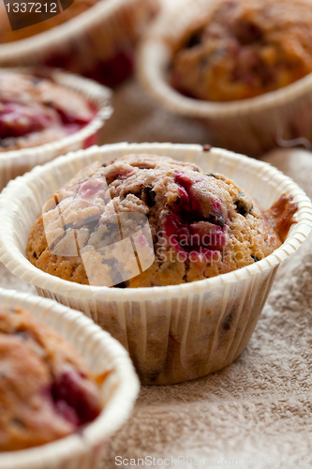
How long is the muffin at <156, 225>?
About 6.6 cm
